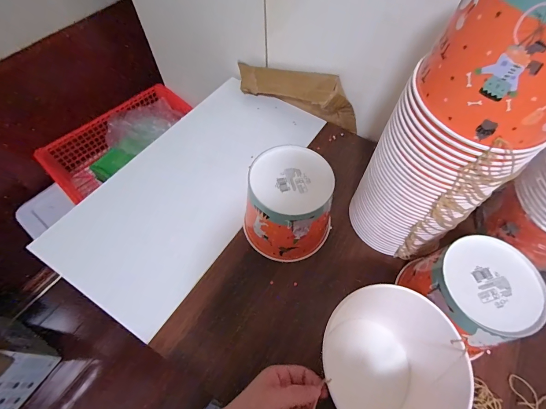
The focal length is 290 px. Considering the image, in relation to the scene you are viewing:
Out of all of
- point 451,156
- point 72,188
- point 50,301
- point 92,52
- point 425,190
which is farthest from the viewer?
point 50,301

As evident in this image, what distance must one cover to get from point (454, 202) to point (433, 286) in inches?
4.62

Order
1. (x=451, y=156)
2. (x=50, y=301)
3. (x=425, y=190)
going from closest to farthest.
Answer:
1. (x=451, y=156)
2. (x=425, y=190)
3. (x=50, y=301)

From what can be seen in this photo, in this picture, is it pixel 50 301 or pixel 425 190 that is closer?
pixel 425 190

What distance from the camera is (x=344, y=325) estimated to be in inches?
17.84

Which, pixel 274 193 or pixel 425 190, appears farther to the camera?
pixel 274 193

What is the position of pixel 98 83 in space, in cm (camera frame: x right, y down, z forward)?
(-55.5, -38.8, 97.4)

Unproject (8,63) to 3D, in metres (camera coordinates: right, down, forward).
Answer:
(-0.606, -0.325, 0.712)

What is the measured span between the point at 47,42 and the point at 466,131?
979 mm

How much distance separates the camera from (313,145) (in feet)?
2.176

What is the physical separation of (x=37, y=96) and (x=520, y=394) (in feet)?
4.027

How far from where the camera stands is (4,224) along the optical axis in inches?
38.40

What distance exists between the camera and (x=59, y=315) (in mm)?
1175

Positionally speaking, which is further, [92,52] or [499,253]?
[92,52]

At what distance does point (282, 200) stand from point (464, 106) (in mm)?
252

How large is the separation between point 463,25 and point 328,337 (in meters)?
0.418

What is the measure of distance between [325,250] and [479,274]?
232 mm

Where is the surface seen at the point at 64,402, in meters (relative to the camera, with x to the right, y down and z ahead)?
(-0.803, 0.766, 1.190)

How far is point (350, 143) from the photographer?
2.178 feet

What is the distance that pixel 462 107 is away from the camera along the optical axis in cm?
26.9

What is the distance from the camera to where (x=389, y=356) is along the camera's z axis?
43.2 cm

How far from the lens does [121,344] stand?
1345 millimetres

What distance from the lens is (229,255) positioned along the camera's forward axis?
517mm
